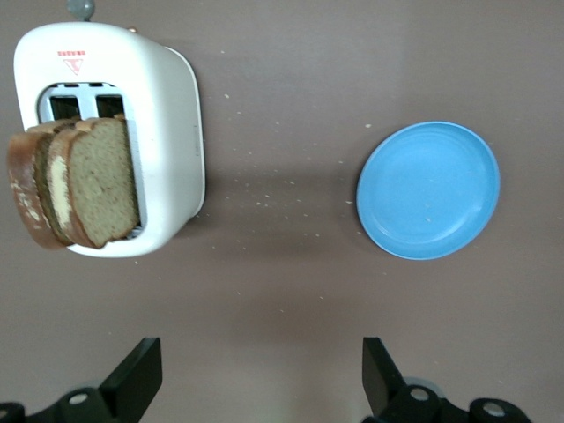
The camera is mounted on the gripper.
the blue plate near <427, 193> depth (from camera) - 19.4 in
the blue plate near <427, 193> physical width - 7.8 in
the slice near <89, 166> z distance from camera - 10.8 in
